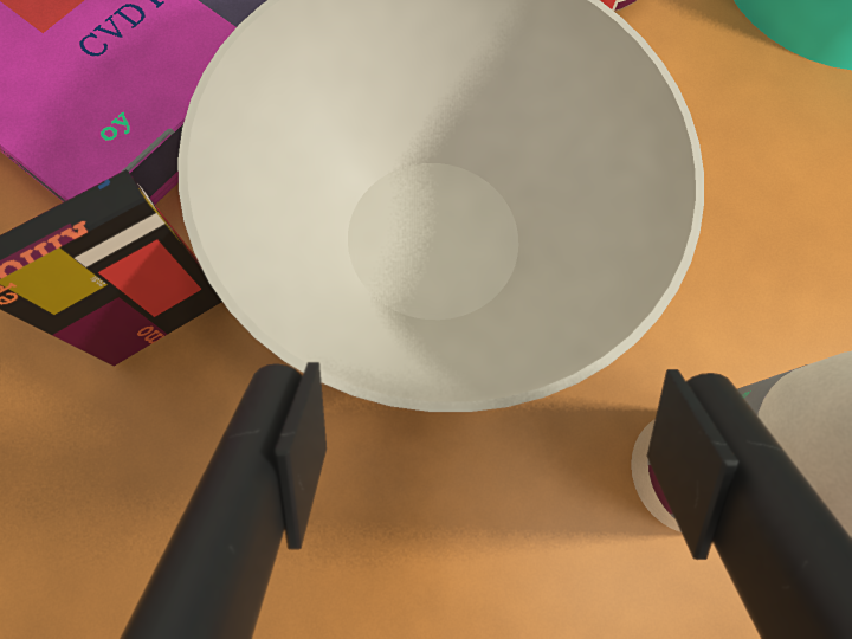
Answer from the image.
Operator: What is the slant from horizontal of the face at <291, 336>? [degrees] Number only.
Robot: 64
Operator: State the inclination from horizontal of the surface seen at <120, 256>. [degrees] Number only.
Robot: 90
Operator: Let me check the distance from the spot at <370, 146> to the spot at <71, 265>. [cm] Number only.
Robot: 11.8
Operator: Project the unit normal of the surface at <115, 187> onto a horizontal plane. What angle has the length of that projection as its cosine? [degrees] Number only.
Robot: 90
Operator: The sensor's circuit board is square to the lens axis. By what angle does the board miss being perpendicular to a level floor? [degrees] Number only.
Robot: 72
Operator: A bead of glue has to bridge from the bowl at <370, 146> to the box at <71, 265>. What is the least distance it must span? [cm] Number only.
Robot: 0.5
